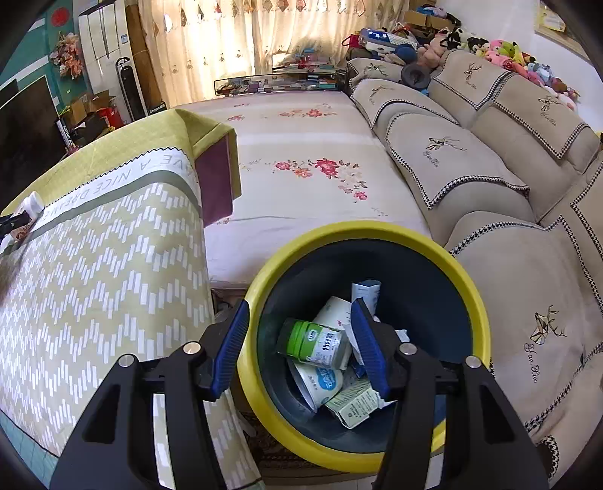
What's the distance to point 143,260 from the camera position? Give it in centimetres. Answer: 15.3
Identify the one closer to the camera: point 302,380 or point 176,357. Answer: point 176,357
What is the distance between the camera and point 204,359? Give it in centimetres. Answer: 7.1
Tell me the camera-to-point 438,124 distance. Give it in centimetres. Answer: 86.6
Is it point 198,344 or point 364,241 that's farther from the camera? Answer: point 364,241
